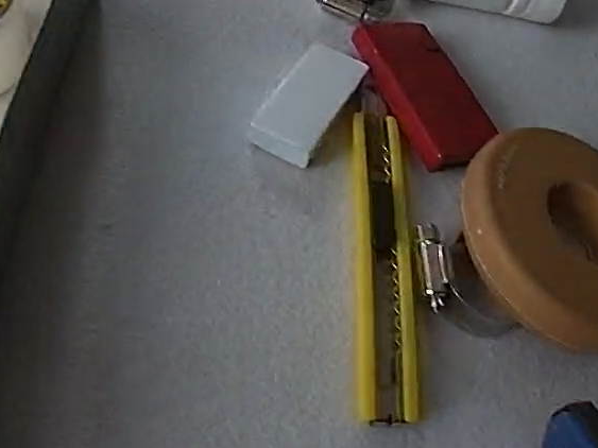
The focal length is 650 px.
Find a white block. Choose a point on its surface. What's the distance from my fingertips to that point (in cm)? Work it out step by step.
Where the fingertips would meet: pixel (267, 394), depth: about 13.1 cm
White block: pixel (309, 102), depth: about 22.4 cm
Ahead = object depth - fingertip depth = 22.4 - 13.1 = 9.3 cm
Right of the fingertips: about 1.4 cm
Down from the fingertips: about -7.7 cm
Distance = sqrt(ahead^2 + right^2 + down^2) = sqrt(9.3^2 + 1.4^2 + (-7.7)^2) = 12.2 cm
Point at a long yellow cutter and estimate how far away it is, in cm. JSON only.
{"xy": [387, 263], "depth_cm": 19.9}
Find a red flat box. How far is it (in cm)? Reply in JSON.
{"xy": [422, 112], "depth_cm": 22.2}
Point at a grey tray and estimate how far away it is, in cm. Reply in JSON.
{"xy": [10, 181], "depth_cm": 18.7}
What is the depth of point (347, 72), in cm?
23.3
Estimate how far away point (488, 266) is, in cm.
18.0
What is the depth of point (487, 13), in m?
0.278
